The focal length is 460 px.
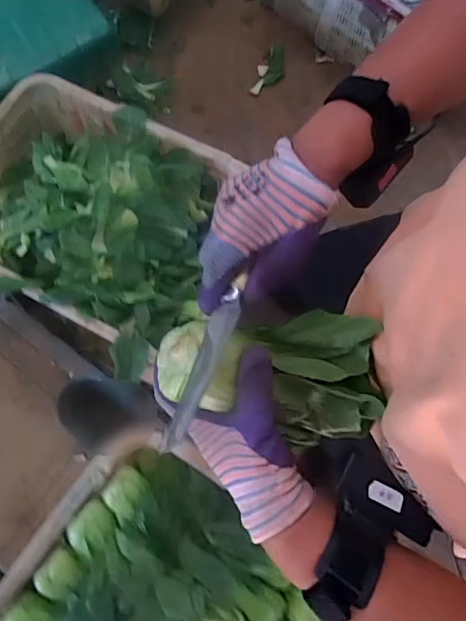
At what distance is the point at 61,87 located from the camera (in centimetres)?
98.5

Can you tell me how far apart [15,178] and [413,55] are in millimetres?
1064

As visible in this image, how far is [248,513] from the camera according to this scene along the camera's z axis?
35.4 cm

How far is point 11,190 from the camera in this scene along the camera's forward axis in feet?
3.667

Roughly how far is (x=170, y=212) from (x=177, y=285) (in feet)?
0.532

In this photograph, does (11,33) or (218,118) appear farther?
(218,118)

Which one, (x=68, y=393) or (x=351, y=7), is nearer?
(x=68, y=393)

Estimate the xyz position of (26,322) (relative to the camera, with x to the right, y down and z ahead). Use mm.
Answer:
(-499, 18, 1088)

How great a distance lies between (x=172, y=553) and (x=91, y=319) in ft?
1.407

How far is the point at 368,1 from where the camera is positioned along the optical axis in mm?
1136

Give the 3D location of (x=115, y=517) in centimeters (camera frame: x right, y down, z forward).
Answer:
(-18.6, 30.7, 76.2)

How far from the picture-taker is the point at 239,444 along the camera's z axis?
0.353 metres

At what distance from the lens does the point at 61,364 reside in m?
1.099

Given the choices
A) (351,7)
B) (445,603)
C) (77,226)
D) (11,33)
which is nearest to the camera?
(445,603)

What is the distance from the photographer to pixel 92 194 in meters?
0.957

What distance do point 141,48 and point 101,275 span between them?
0.938m

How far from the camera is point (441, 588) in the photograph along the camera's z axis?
349 mm

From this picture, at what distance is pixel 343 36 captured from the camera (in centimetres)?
133.7

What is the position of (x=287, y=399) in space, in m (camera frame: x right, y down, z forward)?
(0.040, 0.063, 0.373)

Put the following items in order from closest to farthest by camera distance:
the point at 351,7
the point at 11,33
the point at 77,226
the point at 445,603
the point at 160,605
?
the point at 445,603
the point at 160,605
the point at 77,226
the point at 11,33
the point at 351,7

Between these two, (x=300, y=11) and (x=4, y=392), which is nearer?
(x=4, y=392)

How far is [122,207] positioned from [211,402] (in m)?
0.689

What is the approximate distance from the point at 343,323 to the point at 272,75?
133.1 cm
